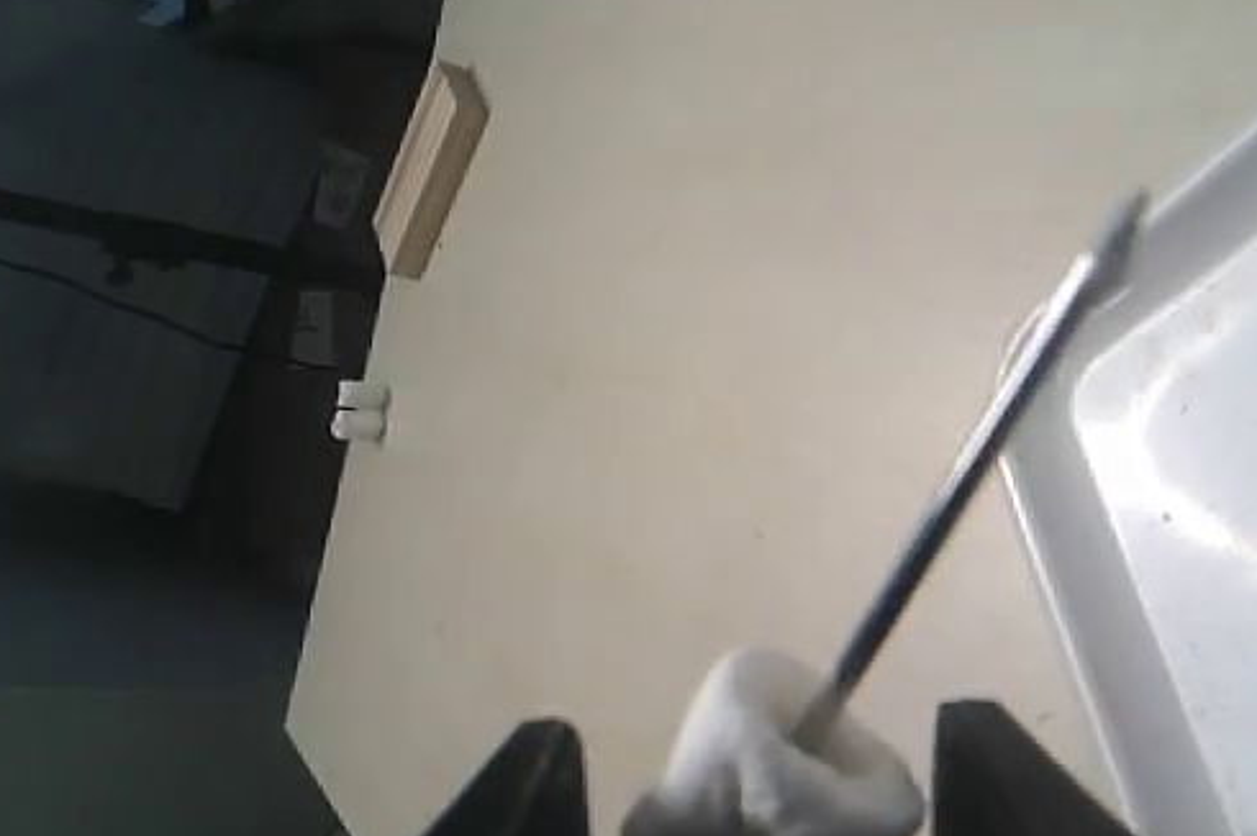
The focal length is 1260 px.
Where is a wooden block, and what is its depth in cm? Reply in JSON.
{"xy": [450, 119], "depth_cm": 67.7}
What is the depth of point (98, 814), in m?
1.381
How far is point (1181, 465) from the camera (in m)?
0.278
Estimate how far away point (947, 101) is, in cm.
36.4
